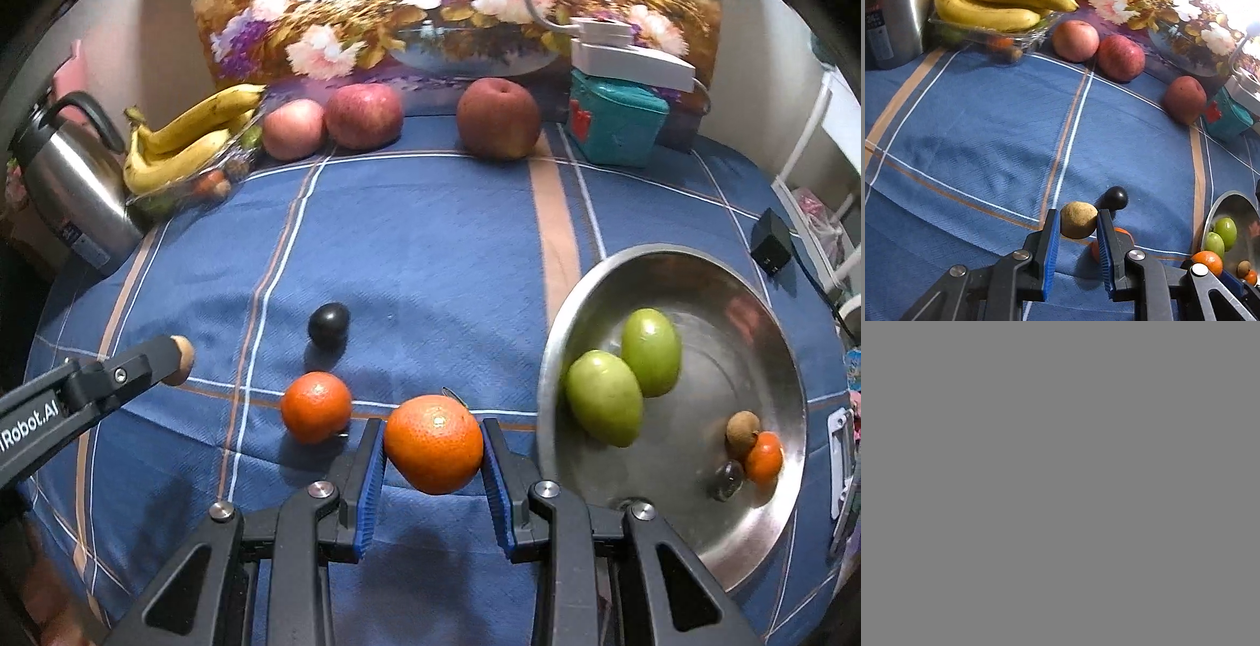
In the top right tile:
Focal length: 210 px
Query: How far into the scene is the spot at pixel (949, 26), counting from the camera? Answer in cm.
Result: 21.0 cm
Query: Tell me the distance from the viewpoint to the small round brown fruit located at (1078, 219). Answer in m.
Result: 0.116 m
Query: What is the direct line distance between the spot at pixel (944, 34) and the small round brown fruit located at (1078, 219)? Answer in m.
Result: 0.299 m
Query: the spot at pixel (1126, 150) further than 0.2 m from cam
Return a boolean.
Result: True
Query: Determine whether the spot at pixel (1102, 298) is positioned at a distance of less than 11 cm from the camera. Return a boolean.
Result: False
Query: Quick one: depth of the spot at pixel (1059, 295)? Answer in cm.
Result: 16.4 cm
